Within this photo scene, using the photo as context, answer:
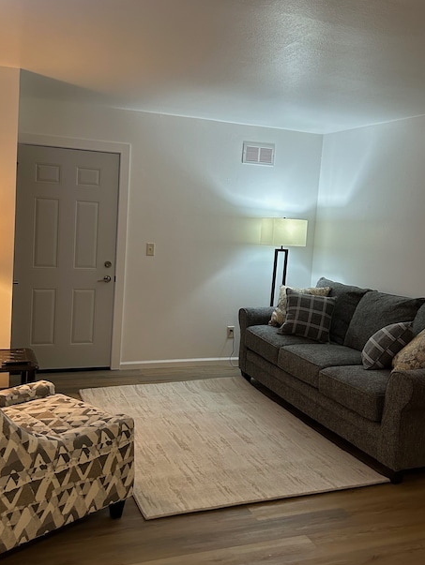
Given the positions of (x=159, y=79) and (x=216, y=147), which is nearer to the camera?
(x=159, y=79)

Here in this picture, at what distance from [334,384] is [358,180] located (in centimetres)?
223

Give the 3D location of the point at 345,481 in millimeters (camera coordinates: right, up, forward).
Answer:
(768, -1147, 3316)

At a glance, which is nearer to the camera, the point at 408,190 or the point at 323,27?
the point at 323,27

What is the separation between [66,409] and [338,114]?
10.7 feet

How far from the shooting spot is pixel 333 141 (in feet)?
18.5

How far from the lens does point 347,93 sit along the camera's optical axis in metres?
3.91

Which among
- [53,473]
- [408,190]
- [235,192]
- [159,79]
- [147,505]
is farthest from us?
[235,192]

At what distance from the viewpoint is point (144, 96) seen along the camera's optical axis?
14.6 ft

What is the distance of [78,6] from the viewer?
98.2 inches

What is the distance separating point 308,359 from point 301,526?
148cm

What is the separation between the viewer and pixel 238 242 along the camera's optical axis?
5.57 meters

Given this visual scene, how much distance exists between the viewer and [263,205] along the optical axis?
5625 mm

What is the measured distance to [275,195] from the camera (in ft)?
18.6

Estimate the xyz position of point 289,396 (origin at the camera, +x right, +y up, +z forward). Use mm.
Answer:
(594, -884, 4412)

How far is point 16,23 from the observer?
2.78 meters

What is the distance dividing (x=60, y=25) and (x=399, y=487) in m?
3.12

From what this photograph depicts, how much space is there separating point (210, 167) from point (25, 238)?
1.83 m

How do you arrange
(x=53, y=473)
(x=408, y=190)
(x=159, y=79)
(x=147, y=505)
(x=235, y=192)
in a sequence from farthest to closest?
1. (x=235, y=192)
2. (x=408, y=190)
3. (x=159, y=79)
4. (x=147, y=505)
5. (x=53, y=473)

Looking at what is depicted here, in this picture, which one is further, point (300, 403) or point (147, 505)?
point (300, 403)

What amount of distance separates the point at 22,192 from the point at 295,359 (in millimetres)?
2680

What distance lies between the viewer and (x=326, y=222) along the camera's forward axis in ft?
18.8

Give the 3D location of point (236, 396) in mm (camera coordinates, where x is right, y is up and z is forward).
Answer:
(200, -945, 4704)
